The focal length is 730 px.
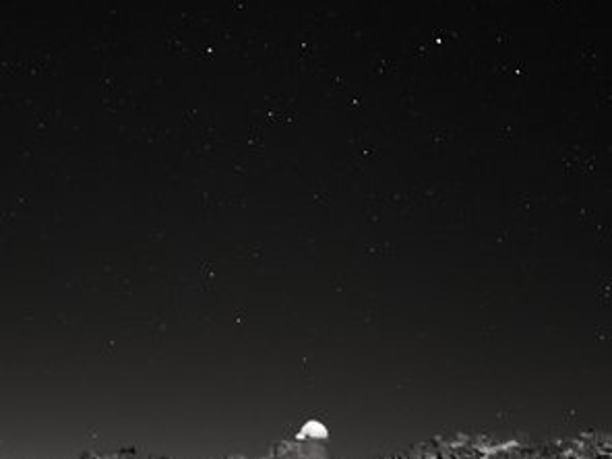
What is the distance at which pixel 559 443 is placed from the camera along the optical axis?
21.4m

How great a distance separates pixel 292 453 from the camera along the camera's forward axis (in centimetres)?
2438

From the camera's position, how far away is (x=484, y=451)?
21.5m

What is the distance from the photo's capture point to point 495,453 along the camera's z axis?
21.1m

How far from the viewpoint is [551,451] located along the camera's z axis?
67.4 ft

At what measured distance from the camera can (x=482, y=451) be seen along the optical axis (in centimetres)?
2148
